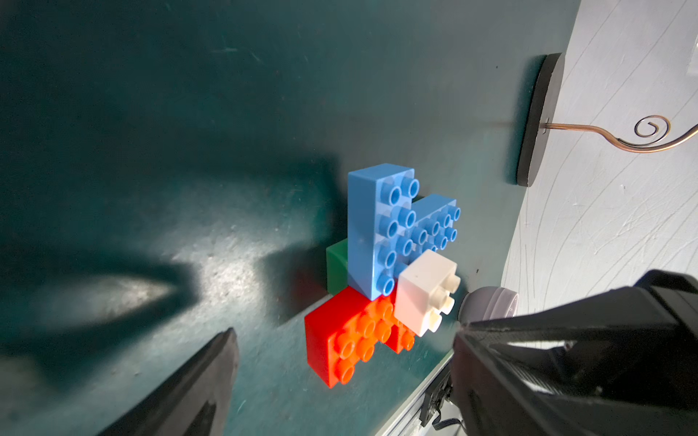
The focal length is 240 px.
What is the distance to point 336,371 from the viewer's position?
0.120 m

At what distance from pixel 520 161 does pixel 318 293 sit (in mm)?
460

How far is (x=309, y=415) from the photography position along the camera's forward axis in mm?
180

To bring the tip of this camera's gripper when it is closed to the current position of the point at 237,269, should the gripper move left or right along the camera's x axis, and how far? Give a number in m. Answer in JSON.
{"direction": "left", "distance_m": 0.050}

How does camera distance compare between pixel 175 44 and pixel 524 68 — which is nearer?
pixel 175 44

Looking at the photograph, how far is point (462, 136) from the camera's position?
0.818 feet

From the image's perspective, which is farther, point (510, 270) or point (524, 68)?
point (510, 270)

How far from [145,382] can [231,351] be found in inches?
1.46

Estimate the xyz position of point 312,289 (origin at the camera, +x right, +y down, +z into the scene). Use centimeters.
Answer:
(-2.1, 4.4, 14.9)

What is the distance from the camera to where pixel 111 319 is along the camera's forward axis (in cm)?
8.4

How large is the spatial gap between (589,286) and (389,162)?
0.659 meters

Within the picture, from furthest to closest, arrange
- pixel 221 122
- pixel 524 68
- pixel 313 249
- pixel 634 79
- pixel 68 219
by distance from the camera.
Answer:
pixel 634 79 → pixel 524 68 → pixel 313 249 → pixel 221 122 → pixel 68 219

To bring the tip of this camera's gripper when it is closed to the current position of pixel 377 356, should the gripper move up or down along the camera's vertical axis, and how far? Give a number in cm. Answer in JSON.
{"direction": "down", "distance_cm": 8.0}

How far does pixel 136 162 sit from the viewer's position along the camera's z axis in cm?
7.8

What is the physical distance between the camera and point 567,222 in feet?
1.854

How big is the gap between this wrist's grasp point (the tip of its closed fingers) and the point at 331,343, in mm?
20

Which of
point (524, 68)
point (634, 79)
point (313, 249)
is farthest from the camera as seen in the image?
point (634, 79)

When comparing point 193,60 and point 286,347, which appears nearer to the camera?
point 193,60

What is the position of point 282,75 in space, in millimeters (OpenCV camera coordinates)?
(-27, -55, 105)

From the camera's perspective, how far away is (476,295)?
39.9cm

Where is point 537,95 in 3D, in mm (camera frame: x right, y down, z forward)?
(312, -179, 397)

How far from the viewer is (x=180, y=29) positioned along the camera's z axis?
78 millimetres

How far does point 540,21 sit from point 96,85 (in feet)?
1.625

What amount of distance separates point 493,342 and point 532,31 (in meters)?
0.394

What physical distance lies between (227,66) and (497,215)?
0.468m

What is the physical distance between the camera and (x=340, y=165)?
0.460 ft

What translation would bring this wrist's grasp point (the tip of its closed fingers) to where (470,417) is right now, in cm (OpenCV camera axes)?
(4.3, 1.6, -1.1)
